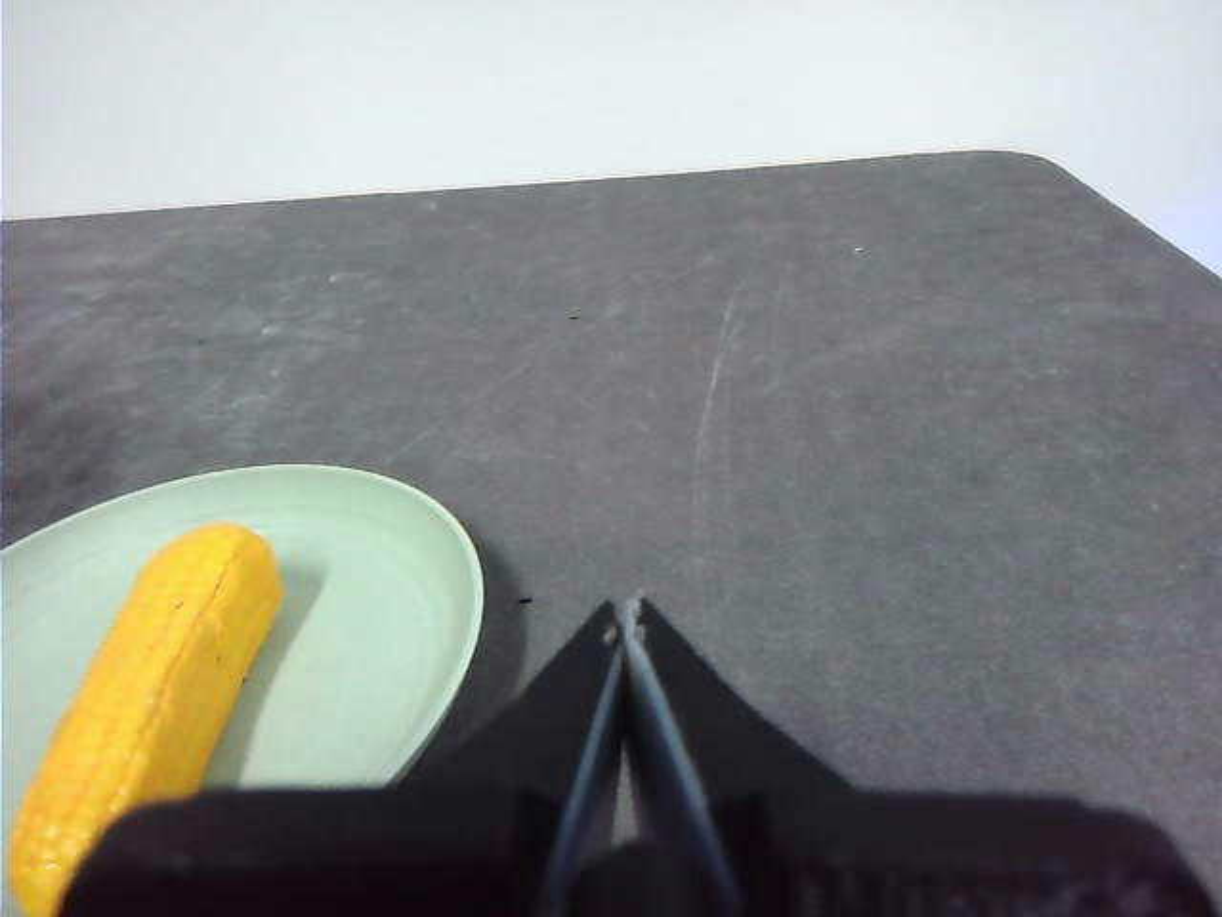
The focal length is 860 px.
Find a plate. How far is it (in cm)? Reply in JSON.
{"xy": [411, 614], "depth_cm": 30.3}
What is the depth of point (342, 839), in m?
0.05
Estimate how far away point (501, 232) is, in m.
0.65
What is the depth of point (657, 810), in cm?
9.7
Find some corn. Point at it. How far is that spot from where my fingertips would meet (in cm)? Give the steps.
Where the fingertips would meet: pixel (625, 622), depth ~ 13.4 cm
Corn: pixel (161, 688), depth ~ 23.7 cm
Ahead = object depth - fingertip depth = 23.7 - 13.4 = 10.3 cm
Right of the fingertips ~ -12.7 cm
Down from the fingertips ~ 3.8 cm
Total distance = sqrt(ahead**2 + right**2 + down**2) = sqrt(10.3**2 + (-12.7)**2 + 3.8**2) = 16.8 cm
